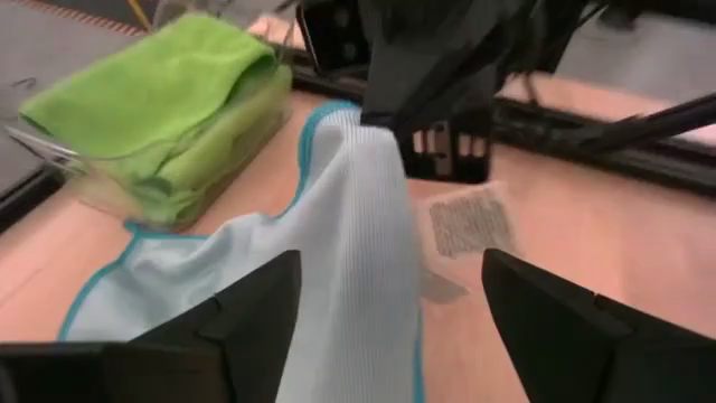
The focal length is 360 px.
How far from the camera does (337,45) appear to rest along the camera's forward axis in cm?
21.0

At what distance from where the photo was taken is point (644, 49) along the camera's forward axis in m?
2.150

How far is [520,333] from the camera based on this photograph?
86mm

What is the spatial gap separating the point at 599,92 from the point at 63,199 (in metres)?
0.672

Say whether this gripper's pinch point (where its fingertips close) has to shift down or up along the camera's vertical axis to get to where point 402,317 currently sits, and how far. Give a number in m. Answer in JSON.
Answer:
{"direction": "down", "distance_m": 0.020}

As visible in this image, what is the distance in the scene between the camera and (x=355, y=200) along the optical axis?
120mm

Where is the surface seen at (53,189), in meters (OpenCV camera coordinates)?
(-0.316, -0.016, 0.367)

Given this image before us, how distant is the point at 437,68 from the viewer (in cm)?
13.5

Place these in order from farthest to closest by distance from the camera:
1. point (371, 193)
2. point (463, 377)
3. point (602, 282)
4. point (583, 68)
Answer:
point (583, 68) → point (602, 282) → point (463, 377) → point (371, 193)

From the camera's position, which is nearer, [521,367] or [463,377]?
[521,367]

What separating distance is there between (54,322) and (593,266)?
462 millimetres

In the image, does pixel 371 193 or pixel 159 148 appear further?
pixel 159 148

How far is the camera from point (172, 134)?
0.339 metres

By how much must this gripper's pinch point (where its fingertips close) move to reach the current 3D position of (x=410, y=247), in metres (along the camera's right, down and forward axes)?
(0.006, -0.005, 0.013)

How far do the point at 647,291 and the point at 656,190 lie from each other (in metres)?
0.141

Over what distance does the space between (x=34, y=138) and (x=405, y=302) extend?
0.367 metres

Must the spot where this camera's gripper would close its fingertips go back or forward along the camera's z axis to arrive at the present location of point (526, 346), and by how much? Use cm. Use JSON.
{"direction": "back", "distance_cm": 2.6}

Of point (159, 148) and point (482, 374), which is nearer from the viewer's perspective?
point (482, 374)

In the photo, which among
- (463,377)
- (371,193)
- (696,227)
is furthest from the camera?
(696,227)

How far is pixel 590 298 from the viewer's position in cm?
7.3

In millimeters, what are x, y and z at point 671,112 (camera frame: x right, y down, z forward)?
(292, -87, 337)

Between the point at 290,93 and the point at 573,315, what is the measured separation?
427mm

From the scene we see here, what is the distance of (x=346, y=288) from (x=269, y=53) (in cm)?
31.5

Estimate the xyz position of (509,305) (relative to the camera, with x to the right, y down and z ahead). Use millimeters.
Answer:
(37, 25, 91)

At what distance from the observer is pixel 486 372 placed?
26.9 cm

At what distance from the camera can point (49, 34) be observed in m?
2.340

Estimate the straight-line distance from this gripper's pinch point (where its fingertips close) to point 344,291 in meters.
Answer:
0.022
